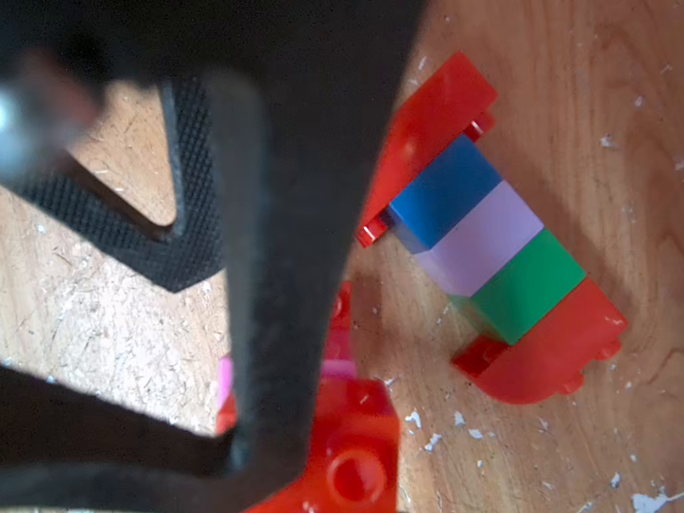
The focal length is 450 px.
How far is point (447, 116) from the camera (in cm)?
14.4
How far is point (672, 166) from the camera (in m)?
0.170
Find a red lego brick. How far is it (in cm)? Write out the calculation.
Pixel: (526, 372)
Opposite edges: (481, 388), (620, 313)
Span in pixels = sqrt((620 - 481)**2 + (388 - 313)**2) = 158 px
Physical span ~ 4.9 cm
Depth = focal length * physical span / span in pixels = 450 * 4.9 / 158 = 14.0 cm
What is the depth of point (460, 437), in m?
0.178
